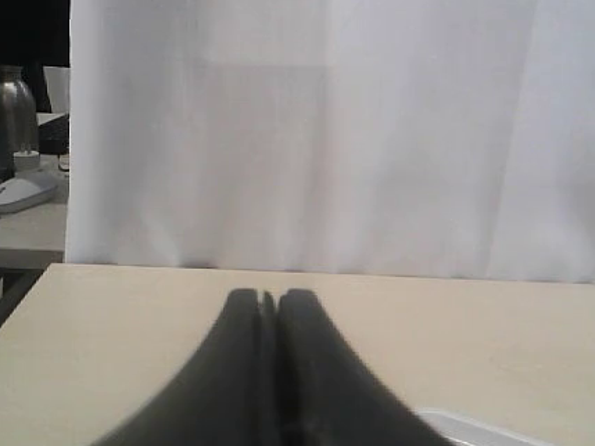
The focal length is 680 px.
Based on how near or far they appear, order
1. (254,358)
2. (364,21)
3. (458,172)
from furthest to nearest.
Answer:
(458,172), (364,21), (254,358)

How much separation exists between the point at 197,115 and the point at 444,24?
24.5 centimetres

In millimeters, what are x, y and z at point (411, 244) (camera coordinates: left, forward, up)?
(-116, 700, -22)

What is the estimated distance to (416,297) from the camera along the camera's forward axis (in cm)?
67.6

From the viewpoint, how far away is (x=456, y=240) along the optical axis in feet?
2.29

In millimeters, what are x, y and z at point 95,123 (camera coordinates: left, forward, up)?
(197, 659, 97)

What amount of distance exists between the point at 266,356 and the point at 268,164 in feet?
1.90

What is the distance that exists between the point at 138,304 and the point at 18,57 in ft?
1.47

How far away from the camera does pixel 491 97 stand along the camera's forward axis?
63.7 centimetres

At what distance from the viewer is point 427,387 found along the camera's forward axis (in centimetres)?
53.6

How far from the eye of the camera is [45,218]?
88.5 centimetres

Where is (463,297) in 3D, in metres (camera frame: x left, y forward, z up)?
(-0.163, 0.681, -0.072)

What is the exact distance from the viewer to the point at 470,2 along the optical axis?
0.61 meters

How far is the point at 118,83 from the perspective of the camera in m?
0.64

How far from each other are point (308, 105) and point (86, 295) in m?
0.28

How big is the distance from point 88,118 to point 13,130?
0.46m

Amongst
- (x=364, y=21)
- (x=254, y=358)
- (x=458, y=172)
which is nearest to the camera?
(x=254, y=358)

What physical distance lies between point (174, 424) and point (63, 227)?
0.83m

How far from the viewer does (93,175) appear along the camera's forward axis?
26.77 inches

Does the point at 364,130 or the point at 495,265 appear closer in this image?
the point at 364,130

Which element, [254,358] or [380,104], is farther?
[380,104]

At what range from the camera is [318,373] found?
0.09 metres
